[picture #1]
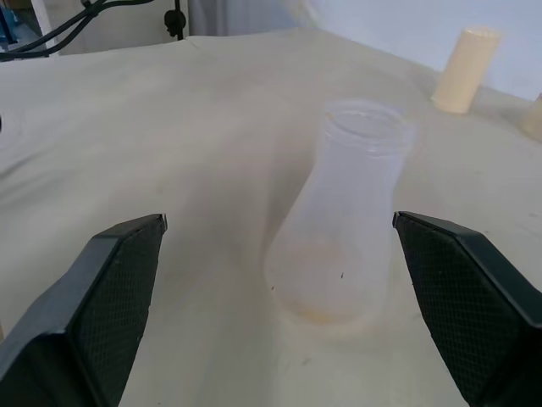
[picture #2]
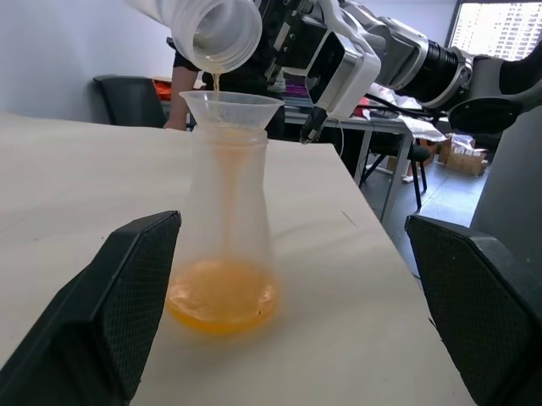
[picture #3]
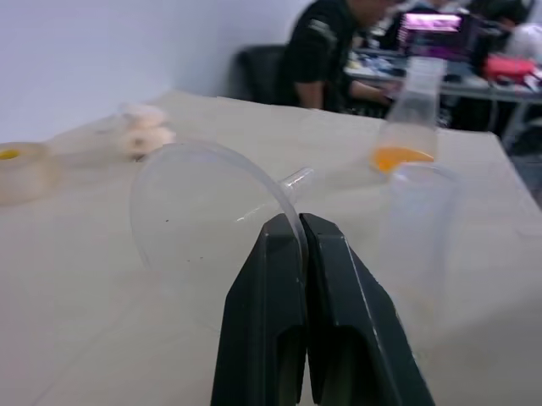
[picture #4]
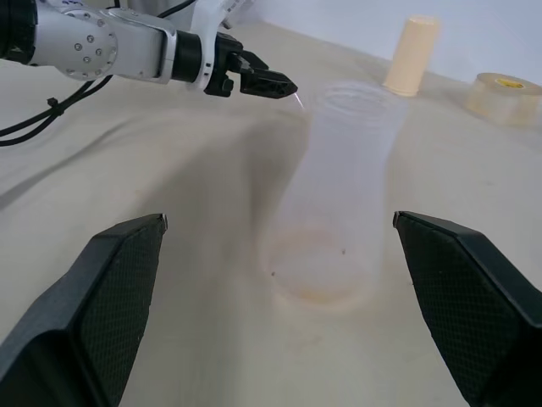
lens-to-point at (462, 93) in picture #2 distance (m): 0.329
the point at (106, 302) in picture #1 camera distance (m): 0.064
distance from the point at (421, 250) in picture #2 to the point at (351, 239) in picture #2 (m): 0.288
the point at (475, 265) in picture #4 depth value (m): 0.066
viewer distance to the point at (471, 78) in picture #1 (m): 0.507
